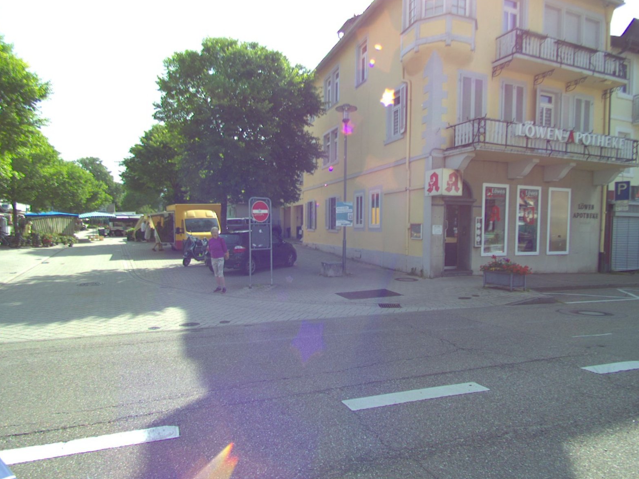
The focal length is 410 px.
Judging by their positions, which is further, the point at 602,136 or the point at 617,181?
the point at 617,181

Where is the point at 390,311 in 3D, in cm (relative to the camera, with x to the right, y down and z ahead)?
(160, 159, 936)

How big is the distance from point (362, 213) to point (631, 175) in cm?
1137

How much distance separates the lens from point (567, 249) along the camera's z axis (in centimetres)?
1643

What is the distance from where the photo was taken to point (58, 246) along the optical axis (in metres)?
32.5

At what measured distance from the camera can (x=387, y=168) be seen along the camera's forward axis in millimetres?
16085

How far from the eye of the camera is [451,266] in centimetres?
1578

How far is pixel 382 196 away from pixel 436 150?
3.41m

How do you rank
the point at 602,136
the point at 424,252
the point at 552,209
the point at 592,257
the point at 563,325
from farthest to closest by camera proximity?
the point at 592,257 → the point at 552,209 → the point at 602,136 → the point at 424,252 → the point at 563,325

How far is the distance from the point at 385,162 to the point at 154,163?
65.1 ft

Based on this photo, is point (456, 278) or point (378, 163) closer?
point (456, 278)

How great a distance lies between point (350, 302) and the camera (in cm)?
1034

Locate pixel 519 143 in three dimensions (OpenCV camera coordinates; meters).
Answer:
(6.30, -2.94, 13.25)

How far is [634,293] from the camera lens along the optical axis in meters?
13.3

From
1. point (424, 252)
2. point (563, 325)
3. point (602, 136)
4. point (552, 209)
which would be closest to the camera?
point (563, 325)

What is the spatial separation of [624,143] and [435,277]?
28.9 ft

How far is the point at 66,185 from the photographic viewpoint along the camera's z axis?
29.0 metres

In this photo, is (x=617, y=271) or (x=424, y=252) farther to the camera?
(x=617, y=271)

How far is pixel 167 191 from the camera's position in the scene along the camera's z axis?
35283mm

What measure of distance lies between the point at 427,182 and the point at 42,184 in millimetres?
26520

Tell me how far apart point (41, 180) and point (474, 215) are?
29214 mm

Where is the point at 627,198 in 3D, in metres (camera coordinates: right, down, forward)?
(11.70, -1.53, 16.21)

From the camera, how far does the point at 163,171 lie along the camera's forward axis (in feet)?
99.5
